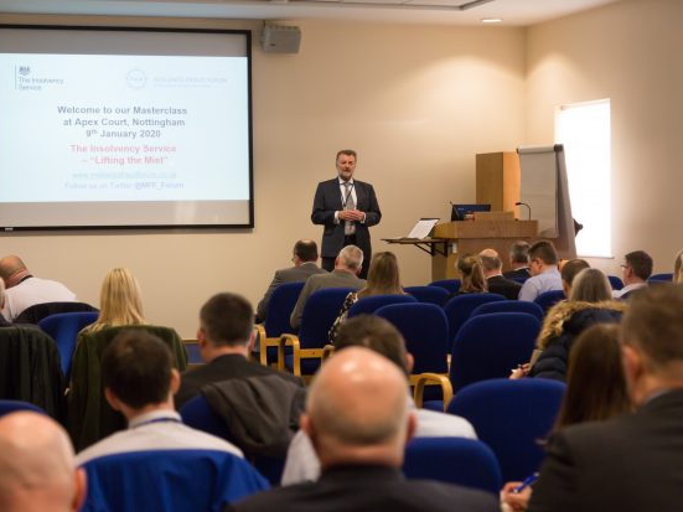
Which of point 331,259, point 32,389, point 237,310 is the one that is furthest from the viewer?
point 331,259

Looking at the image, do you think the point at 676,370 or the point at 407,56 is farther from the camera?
the point at 407,56

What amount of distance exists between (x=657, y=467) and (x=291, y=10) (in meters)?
9.79

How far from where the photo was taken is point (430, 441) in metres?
2.60

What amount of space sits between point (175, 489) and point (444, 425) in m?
0.76

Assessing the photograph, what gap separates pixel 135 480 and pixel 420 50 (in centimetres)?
1033

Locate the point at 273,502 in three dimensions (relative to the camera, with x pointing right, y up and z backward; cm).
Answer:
(-11, -40, -178)

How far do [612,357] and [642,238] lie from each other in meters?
8.40

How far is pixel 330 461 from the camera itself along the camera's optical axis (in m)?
1.72

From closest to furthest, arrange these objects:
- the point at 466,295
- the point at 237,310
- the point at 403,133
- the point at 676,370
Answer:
the point at 676,370 → the point at 237,310 → the point at 466,295 → the point at 403,133

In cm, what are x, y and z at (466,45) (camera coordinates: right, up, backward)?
(142, 240, -1257)

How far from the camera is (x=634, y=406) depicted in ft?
7.84

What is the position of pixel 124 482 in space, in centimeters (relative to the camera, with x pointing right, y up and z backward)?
(-51, -53, -260)

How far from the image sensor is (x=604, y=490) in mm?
2018

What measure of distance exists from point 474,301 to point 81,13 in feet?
20.6

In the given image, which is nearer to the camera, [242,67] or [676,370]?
[676,370]

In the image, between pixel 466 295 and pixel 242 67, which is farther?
pixel 242 67

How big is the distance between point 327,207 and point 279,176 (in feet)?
5.37

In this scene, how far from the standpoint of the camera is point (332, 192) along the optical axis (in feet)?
34.8

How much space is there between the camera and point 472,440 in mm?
2636

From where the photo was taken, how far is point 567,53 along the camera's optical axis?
39.2 feet

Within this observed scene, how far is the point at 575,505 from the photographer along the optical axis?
2027mm

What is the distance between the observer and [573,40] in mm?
11826
